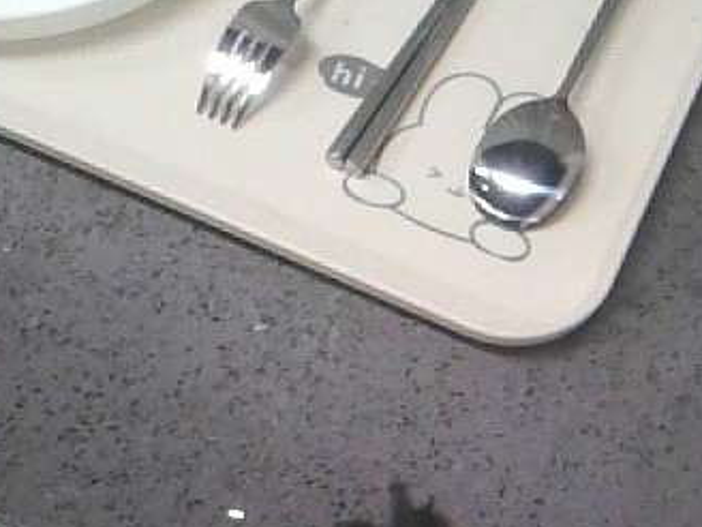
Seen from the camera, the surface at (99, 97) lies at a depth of 379 millimetres.
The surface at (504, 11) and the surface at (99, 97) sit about 155 millimetres from each other.
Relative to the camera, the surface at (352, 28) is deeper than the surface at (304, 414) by 85 millimetres.
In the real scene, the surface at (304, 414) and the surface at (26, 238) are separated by 112 millimetres, point to point.
